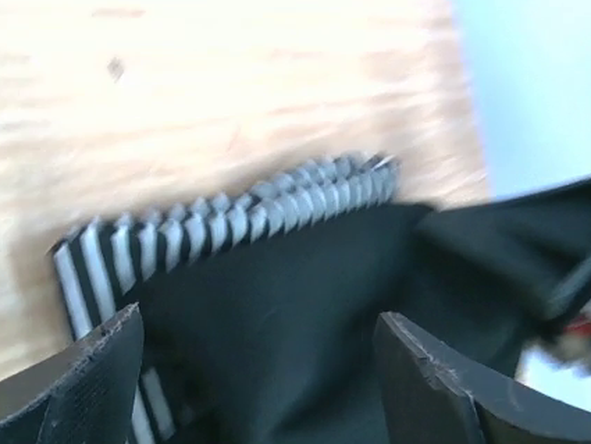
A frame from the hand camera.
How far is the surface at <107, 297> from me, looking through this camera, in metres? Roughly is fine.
Around 0.19 metres.
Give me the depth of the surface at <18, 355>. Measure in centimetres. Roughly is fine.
That's 18 centimetres.
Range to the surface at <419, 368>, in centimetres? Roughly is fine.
It's about 11 centimetres away.
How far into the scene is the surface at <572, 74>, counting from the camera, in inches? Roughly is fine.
The camera is 17 inches from the surface at <572, 74>.
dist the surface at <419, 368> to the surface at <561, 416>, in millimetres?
Approximately 34 millimetres.
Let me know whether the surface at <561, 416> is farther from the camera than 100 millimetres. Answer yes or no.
no
